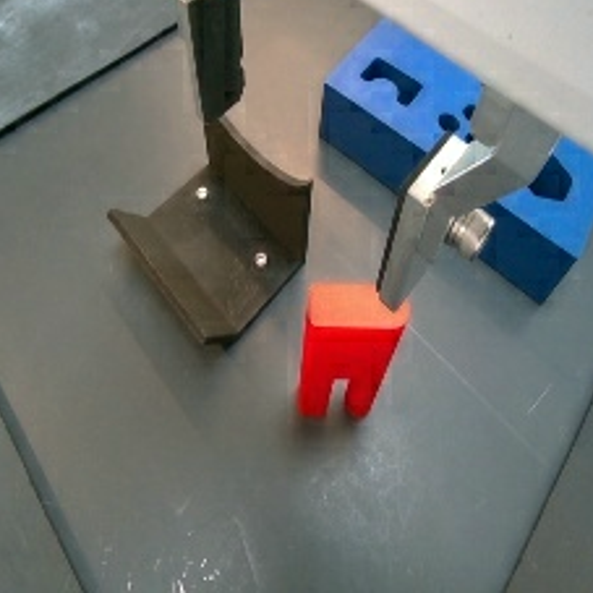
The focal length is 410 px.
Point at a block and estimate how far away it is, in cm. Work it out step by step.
Pixel: (351, 335)
Edge pixels: (305, 348), (391, 356)
Size in pixels = √((391 − 305)² + (356 − 348)²) = 86 px
Real size ≈ 4.8 cm
Depth = focal length × real size / size in pixels = 410 × 4.8 / 86 = 22.9 cm
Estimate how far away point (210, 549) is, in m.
0.252
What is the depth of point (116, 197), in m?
0.375
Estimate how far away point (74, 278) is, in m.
0.337
